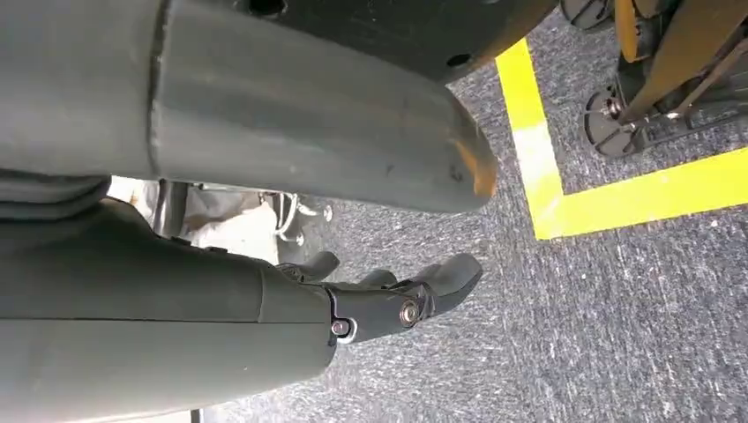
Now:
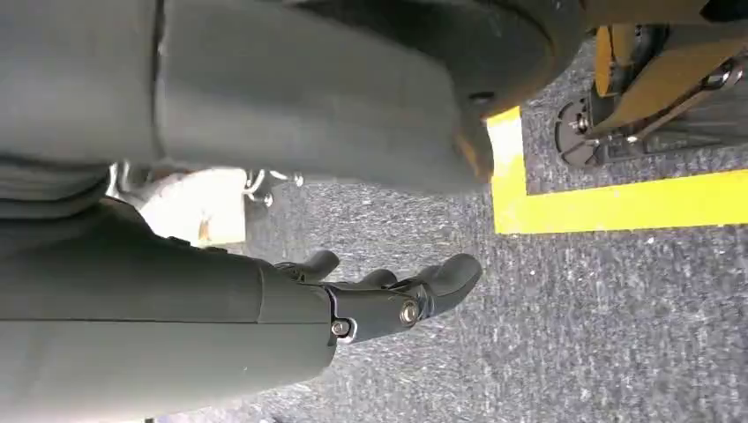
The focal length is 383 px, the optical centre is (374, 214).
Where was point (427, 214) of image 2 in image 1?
[461, 230]
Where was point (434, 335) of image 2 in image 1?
[485, 358]
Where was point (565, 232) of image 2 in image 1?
[614, 227]
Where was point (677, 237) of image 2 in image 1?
[745, 215]
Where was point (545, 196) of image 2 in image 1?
[585, 192]
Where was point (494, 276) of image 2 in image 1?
[541, 285]
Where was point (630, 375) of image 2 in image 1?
[719, 381]
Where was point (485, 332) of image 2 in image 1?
[540, 348]
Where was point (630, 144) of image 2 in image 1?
[671, 122]
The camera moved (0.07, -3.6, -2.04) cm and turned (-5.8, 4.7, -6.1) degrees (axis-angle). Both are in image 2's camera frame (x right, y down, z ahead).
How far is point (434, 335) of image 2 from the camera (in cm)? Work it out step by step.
Same point in image 1: (485, 358)
Lens distortion: small
With the camera's turn undone = (485, 358) rotated by (5.8, -4.7, 6.1) degrees = (436, 322)
Parallax in y = 322 - 335 = -13 px
Pixels from centre = 322 - 214 = 108 px
Depth = (focal length * move down - pixels from centre * move ahead) / parallax = (383 * (-3.6) - 108 * (-2.04)) / (-13) = (-1378.8 - (-220.32)) / (-13) = -1158.48 / (-13) = 89.1 cm
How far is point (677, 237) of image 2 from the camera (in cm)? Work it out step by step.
Same point in image 1: (745, 215)
Lens distortion: small
With the camera's turn undone = (745, 215) rotated by (5.8, -4.7, 6.1) degrees = (688, 213)
Parallax in y = 213 - 237 = -24 px
Pixels from centre = 213 - 214 = -1 px
Depth = (focal length * move down - pixels from centre * move ahead) / parallax = (383 * (-3.6) - (-1) * (-2.04)) / (-24) = (-1378.8 - 2.04) / (-24) = -1380.84 / (-24) = 57.5 cm
